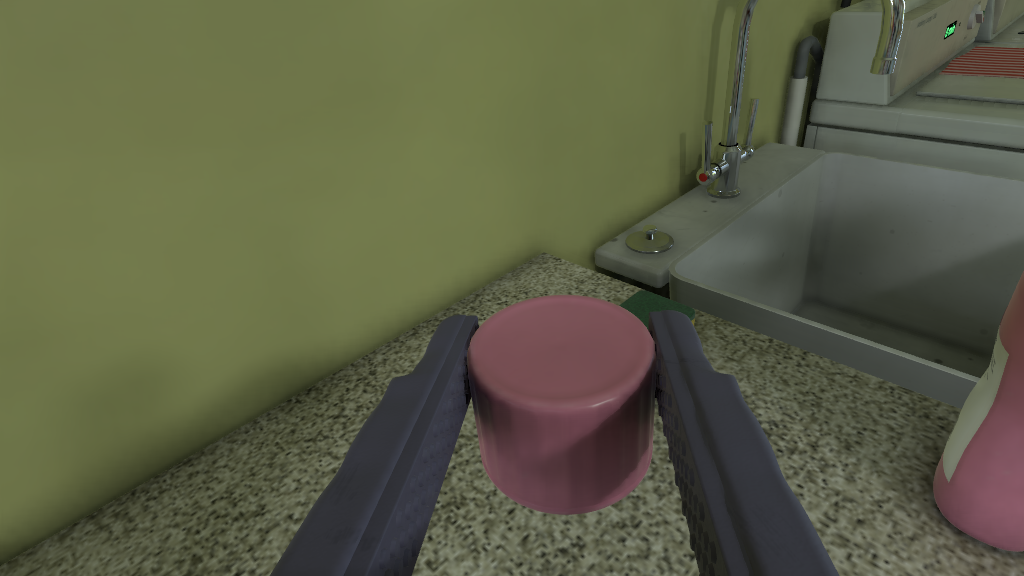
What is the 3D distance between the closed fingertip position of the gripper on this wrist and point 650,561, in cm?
26.7

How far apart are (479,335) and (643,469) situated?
5.6 centimetres

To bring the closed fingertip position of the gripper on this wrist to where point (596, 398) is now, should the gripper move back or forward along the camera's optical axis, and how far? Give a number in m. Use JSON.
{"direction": "back", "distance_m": 0.040}

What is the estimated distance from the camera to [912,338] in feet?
3.450

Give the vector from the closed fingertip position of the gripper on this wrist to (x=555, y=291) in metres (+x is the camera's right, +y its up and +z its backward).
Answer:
(0.035, 0.011, -0.485)

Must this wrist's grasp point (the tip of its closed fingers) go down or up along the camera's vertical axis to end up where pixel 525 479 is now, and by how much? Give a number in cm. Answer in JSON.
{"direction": "down", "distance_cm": 3.3}

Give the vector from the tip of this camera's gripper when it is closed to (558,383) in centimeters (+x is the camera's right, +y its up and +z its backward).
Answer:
(-0.4, -0.7, 3.4)

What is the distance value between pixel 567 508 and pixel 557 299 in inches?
2.21

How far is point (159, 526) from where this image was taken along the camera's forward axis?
42.4 centimetres

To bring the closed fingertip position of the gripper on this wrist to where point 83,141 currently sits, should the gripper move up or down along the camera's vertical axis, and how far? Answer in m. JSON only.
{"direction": "up", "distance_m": 0.110}

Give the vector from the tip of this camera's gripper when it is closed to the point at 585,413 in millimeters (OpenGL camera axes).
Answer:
(1, -13, 41)

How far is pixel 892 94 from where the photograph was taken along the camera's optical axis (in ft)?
3.445

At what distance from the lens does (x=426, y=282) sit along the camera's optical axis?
614mm

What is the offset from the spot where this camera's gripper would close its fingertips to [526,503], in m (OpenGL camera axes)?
(-0.011, -0.041, 0.021)

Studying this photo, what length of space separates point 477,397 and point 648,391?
42 millimetres

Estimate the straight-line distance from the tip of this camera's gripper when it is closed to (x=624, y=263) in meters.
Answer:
0.634

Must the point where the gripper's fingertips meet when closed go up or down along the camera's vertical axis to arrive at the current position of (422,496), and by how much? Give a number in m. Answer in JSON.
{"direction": "down", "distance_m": 0.024}

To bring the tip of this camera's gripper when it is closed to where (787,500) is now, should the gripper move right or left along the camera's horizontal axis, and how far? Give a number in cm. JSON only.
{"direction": "right", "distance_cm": 2.7}

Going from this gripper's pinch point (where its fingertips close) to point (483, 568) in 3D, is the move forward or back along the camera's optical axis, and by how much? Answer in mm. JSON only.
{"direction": "forward", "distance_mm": 205}

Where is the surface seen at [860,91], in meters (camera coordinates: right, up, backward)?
(0.661, 0.373, -1.071)
